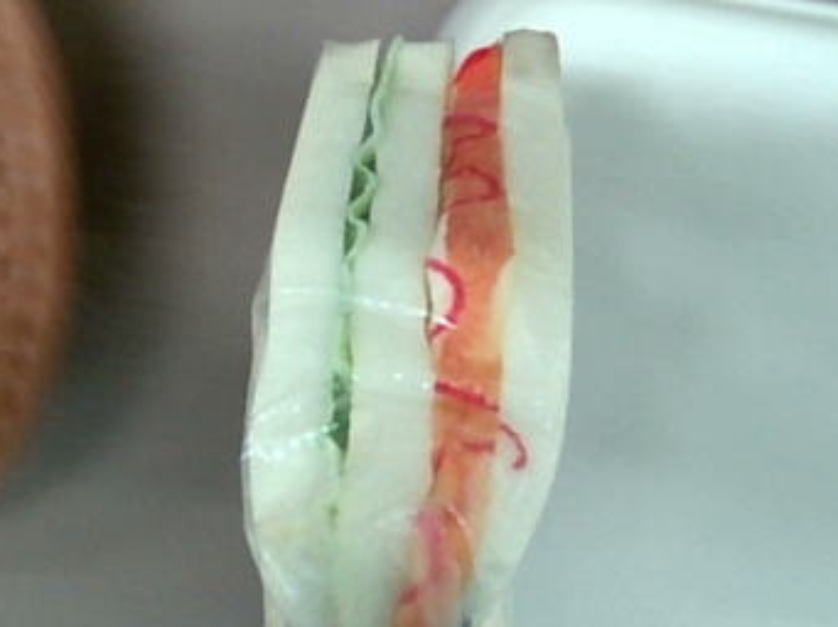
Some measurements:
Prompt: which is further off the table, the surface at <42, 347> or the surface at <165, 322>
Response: The surface at <42, 347> is higher.

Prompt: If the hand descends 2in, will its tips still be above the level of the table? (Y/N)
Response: Y.

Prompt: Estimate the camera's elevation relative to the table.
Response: It's 10in up.

